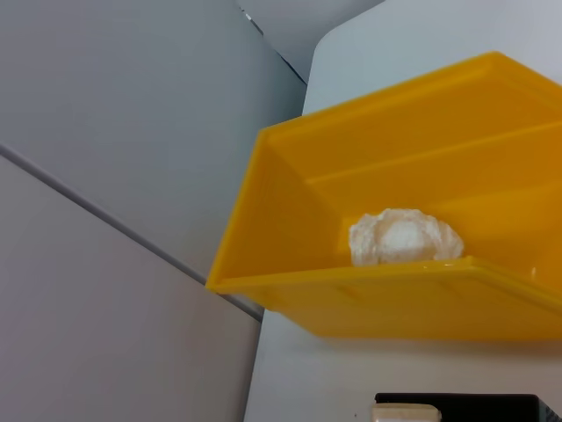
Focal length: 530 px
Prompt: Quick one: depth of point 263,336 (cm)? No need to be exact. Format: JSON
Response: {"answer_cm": 47}

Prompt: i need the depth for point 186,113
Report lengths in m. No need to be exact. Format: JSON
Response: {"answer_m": 0.51}

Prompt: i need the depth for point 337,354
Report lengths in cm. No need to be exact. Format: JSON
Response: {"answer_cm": 41}

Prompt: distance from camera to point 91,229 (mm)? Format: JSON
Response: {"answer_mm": 373}

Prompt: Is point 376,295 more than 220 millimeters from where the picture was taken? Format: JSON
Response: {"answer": true}

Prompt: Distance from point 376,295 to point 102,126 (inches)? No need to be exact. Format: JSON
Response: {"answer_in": 10}

